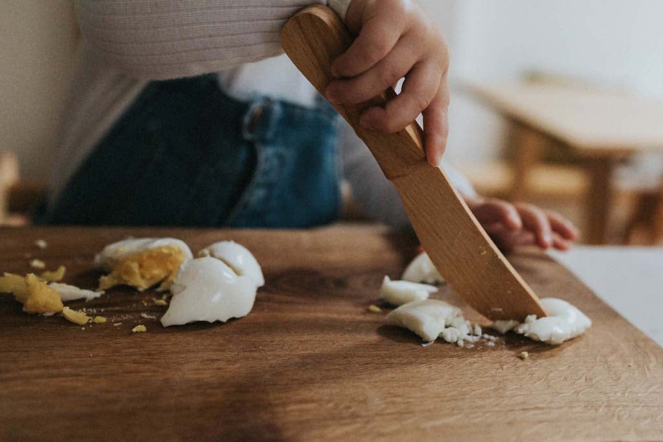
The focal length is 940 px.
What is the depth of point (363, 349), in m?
0.441
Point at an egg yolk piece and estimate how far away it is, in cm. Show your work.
Position in the image: (146, 269)
Endpoints: (99, 283), (184, 257)
Span in the image = sqrt((184 - 99)^2 + (283 - 257)^2) = 89 px
Physical span ≈ 4.5 cm
Depth = focal length * physical span / span in the image = 940 * 4.5 / 89 = 47.5 cm
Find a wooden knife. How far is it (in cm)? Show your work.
Position in the image: (416, 183)
Endpoints: (294, 16), (517, 318)
Span in the image = sqrt((517 - 294)^2 + (318 - 16)^2) = 375 px
Physical span ≈ 18.4 cm
Depth = focal length * physical span / span in the image = 940 * 18.4 / 375 = 46.1 cm
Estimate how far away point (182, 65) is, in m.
0.441
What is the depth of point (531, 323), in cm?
46.3
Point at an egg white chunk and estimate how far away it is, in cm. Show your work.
Position in the image: (209, 293)
Endpoints: (170, 300), (255, 285)
Span in the image = sqrt((255 - 170)^2 + (300 - 285)^2) = 86 px
Physical span ≈ 4.1 cm
Depth = focal length * physical span / span in the image = 940 * 4.1 / 86 = 44.8 cm
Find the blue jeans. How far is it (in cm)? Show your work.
Position in the image: (208, 164)
Endpoints: (71, 178), (337, 154)
Span in the image = sqrt((337 - 71)^2 + (178 - 154)^2) = 267 px
Physical span ≈ 17.5 cm
Depth = focal length * physical span / span in the image = 940 * 17.5 / 267 = 61.6 cm
